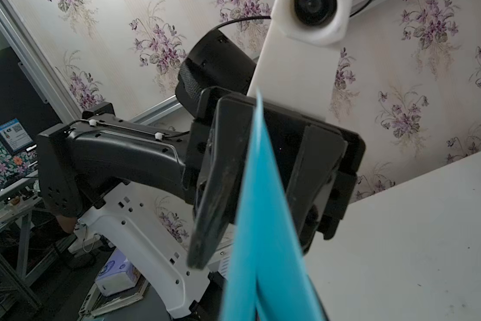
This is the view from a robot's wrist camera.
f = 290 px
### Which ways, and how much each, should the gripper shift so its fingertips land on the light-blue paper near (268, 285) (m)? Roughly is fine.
I'd say 0.00m to the left, 0.02m up and 0.01m back.

